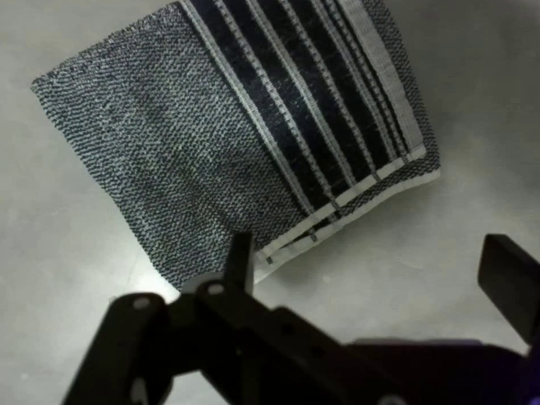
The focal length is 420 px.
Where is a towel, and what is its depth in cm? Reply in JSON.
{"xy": [182, 137], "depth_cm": 29.4}
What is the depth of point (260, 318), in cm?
9.6
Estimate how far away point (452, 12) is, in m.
0.36
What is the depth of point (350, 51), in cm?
30.0
